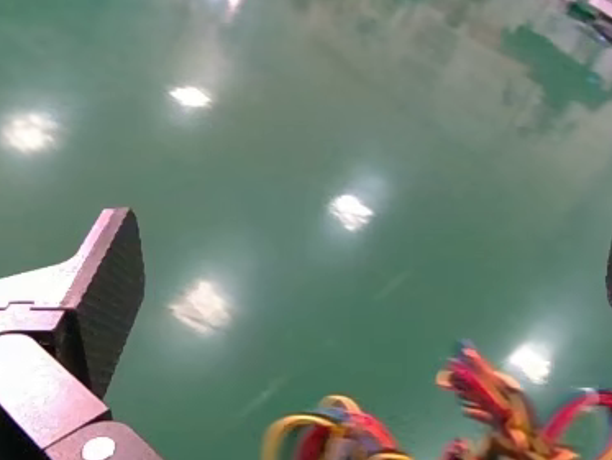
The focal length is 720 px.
| measured depth of the point at (0, 68) (centimetres) | 229 |
| which nearer the point at (366, 101) vs the point at (524, 337) | point at (524, 337) |
| the point at (532, 163) depth from viewpoint (centimetres) | 324 |
| line length the point at (409, 86) to the point at (235, 130) (centimetres) | 118 |
| the point at (366, 101) → the point at (532, 163) length (centimetres) | 83 |
| the point at (0, 68)–the point at (537, 258) distance (centimetres) | 197 |
